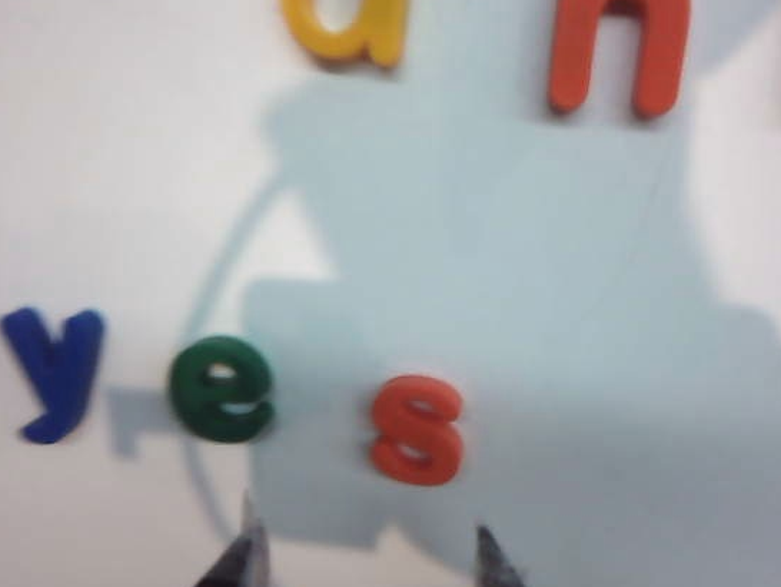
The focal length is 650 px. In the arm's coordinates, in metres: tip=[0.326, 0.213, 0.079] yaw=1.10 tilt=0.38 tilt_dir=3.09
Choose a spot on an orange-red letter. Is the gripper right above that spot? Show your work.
Orange-red letter: pixel (418, 447)
Going straight down, the gripper lands at: (422, 421)
Gap right in the picture ≈ -0.001 m
Gap up in the picture ≈ -0.007 m
Picture right, in the arm's axes = (cos(yaw), sin(yaw)) = (cos(1.10), sin(1.10)) = (0.454, 0.891)
Picture up, in the arm's axes = (-sin(yaw), cos(yaw)) = (-0.891, 0.454)
Move = gap right × picture right + gap up × picture up = -0.001 × (0.454, 0.891) + (-0.007) × (-0.891, 0.454) = (0.006, -0.004) m
Target = tip + move = (0.326, 0.213) + (0.006, -0.004) = (0.332, 0.209) m
Length of the move = √(0.006² + (-0.004)²) = 0.007 m
Lined up (within 0.02 m)? 0.007 < 0.02, so yes
